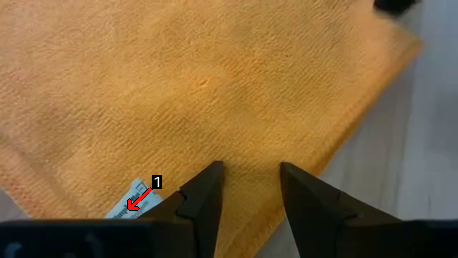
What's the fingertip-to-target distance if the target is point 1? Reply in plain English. 2.3 inches from the fingertips.
